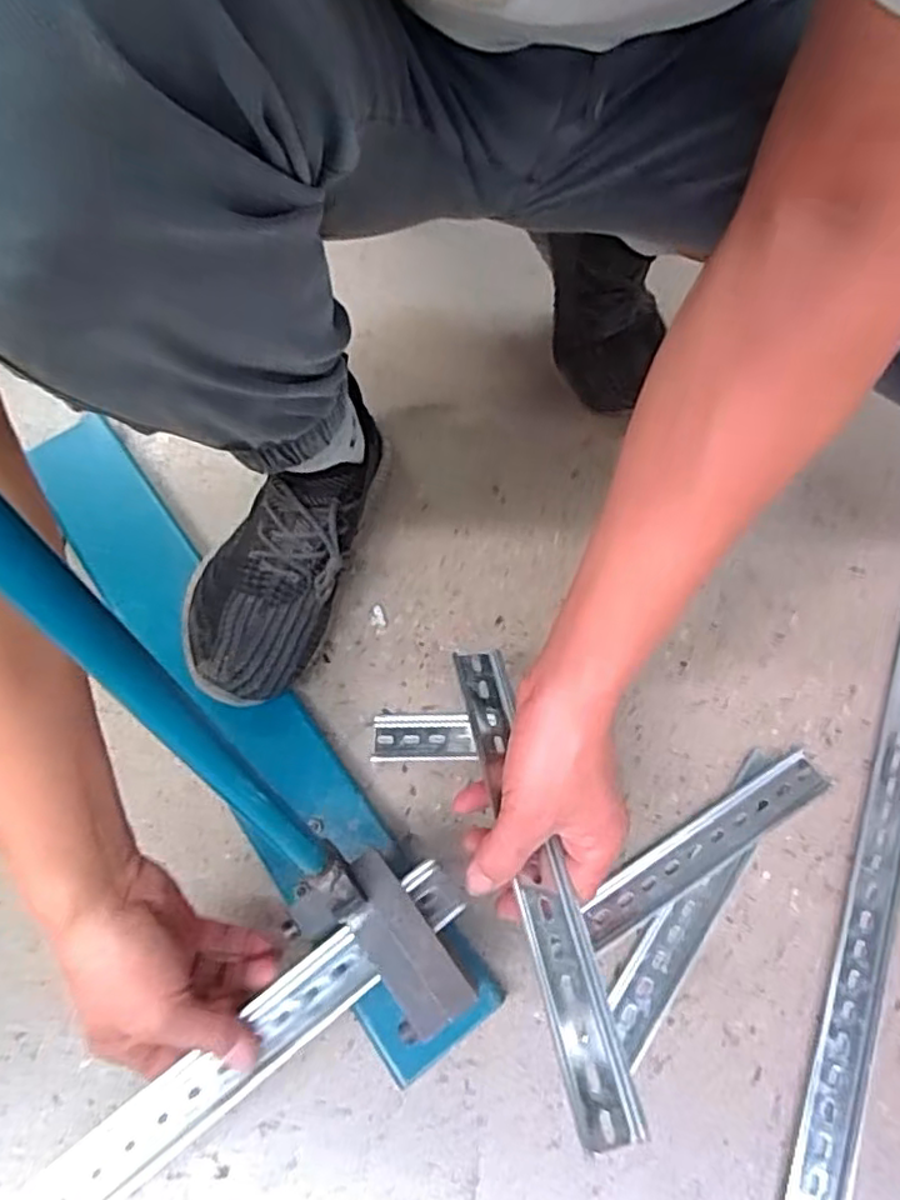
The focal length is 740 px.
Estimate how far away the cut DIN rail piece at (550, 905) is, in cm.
42.8
